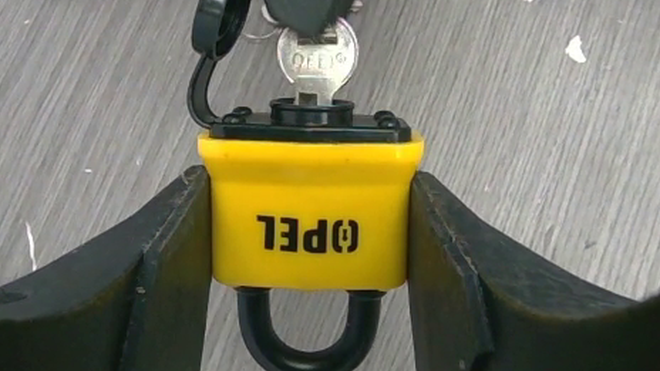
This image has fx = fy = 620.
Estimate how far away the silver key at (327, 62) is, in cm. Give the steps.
Physical span: about 1.7 cm
Edges: (283, 71), (356, 57)
Span in pixels = sqrt((356 - 283)^2 + (71 - 57)^2) = 74 px
Depth = focal length * physical span / span in pixels = 620 * 1.7 / 74 = 14.2 cm
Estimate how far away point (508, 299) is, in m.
0.070
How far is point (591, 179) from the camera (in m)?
0.220
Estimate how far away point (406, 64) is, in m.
0.250
